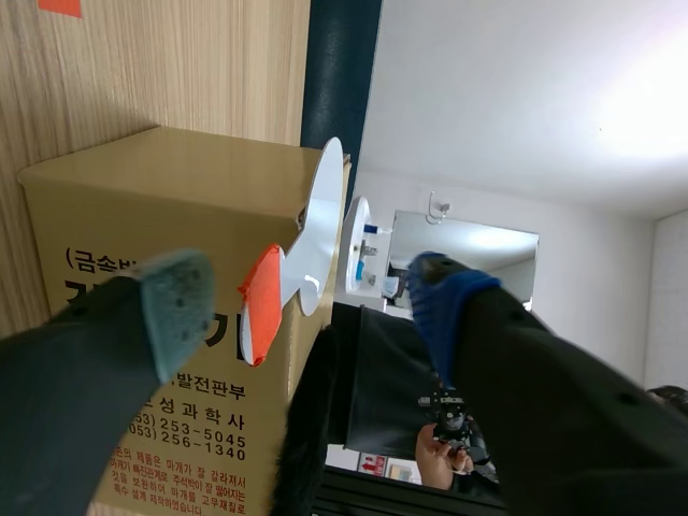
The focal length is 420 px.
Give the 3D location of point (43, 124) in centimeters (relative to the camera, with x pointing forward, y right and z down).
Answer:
(15.3, -11.3, -4.9)

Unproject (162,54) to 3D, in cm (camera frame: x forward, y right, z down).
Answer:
(21.6, -9.7, -10.5)

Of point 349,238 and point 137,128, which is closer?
point 137,128

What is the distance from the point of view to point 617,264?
9.098ft

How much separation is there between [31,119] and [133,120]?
0.059 m

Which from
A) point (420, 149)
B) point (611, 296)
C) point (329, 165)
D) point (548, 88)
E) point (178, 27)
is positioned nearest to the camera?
point (329, 165)

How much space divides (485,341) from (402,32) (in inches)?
68.16

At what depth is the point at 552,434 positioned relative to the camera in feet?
0.254

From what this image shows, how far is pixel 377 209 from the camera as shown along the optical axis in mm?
2989

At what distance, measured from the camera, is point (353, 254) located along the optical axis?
8.659 feet

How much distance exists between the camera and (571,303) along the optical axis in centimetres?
277.0

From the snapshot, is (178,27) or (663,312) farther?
(663,312)

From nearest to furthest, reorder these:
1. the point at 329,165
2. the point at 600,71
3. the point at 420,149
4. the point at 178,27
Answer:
the point at 329,165 → the point at 178,27 → the point at 600,71 → the point at 420,149

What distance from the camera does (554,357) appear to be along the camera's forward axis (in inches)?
3.17

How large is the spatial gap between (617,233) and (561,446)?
325.2 cm

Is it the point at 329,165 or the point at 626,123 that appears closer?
the point at 329,165

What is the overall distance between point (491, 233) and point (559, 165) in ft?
2.547

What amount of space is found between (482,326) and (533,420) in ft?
0.081

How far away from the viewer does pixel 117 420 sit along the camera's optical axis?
89mm

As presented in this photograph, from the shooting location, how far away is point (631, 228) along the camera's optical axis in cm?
279.8

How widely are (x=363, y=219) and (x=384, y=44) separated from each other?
3.938 ft

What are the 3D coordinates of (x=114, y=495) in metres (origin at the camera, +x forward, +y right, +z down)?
(0.216, -0.123, 0.124)

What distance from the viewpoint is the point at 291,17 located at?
1.369ft
